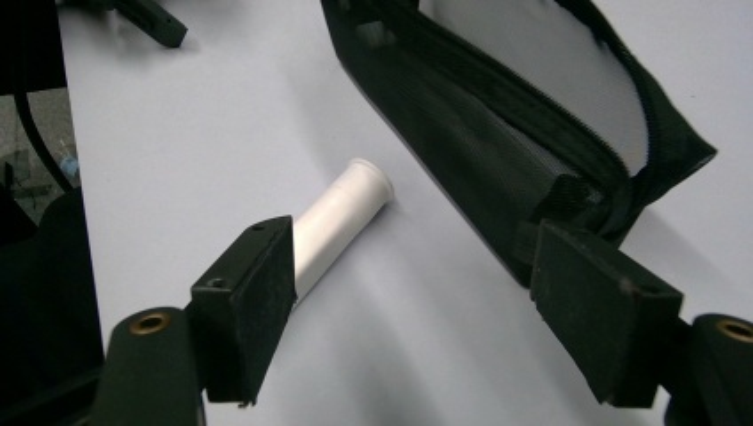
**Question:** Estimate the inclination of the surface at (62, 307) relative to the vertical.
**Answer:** About 81 deg.

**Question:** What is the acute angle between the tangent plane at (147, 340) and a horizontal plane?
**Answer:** About 36 deg.

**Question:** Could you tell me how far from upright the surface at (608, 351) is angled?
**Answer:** About 5 deg.

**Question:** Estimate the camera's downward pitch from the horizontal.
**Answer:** About 55 deg.

